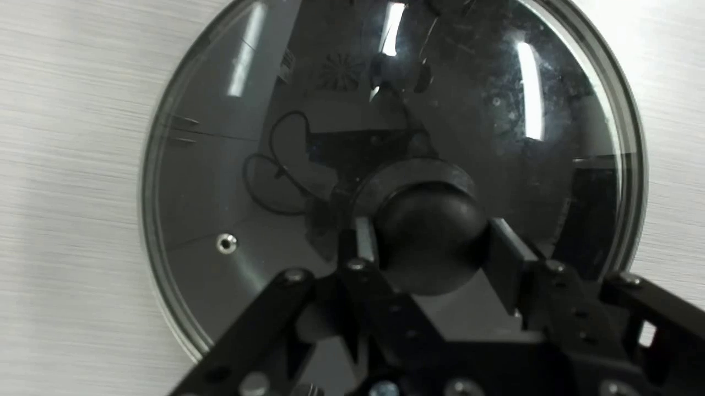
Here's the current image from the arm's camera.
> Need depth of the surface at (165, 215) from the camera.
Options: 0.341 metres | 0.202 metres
0.202 metres
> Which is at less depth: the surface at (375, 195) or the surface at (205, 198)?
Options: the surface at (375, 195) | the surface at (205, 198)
the surface at (375, 195)
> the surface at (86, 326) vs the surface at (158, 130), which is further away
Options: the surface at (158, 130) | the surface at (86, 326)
the surface at (86, 326)
